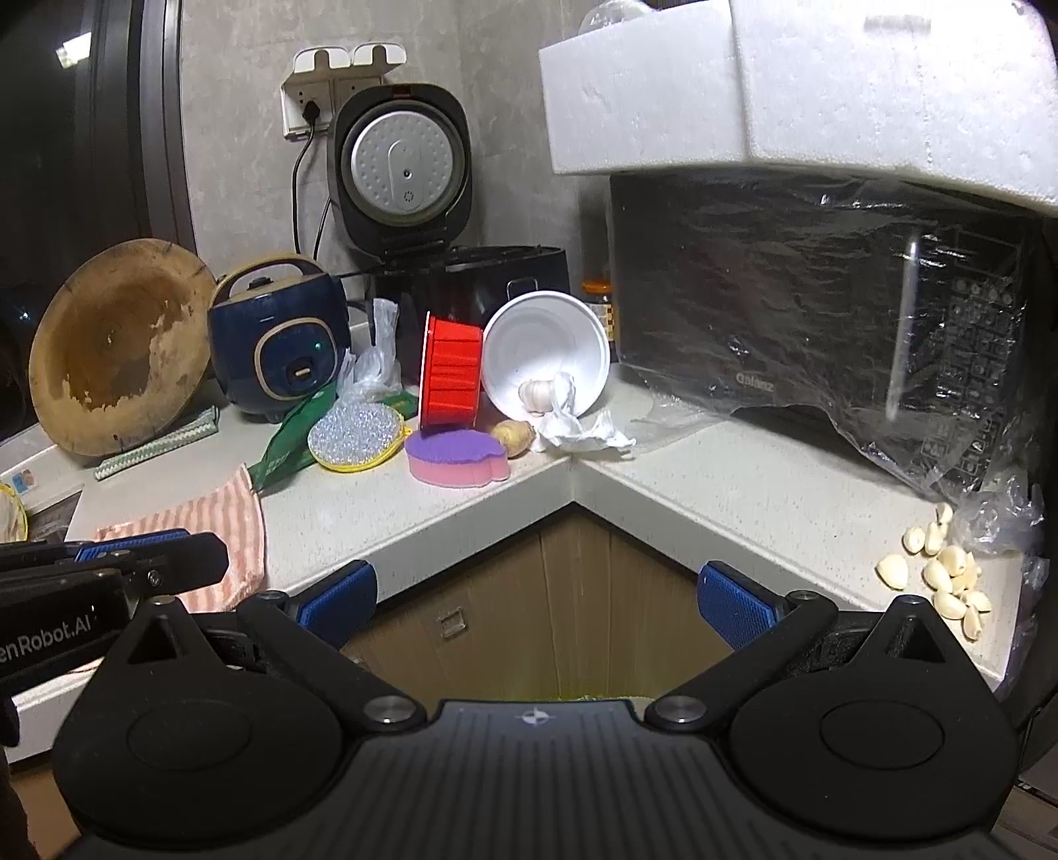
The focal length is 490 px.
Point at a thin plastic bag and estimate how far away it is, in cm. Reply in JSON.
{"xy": [373, 361], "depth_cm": 62.3}
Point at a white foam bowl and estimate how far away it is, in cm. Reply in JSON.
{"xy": [549, 350], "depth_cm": 55.3}
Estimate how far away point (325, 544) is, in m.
0.385
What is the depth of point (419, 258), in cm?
80.6
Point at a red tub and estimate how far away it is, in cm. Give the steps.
Position in the image: (452, 378)
Edge pixels: (447, 426), (455, 321)
Apparent span = √((455 - 447)² + (426 - 321)²) = 105 px
True span ≈ 10.1 cm
Distance = focal length × true span / apparent span = 490 × 10.1 / 105 = 47.1 cm
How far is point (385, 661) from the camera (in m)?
0.433
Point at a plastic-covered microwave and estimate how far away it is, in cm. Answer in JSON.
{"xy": [826, 298], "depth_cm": 35.0}
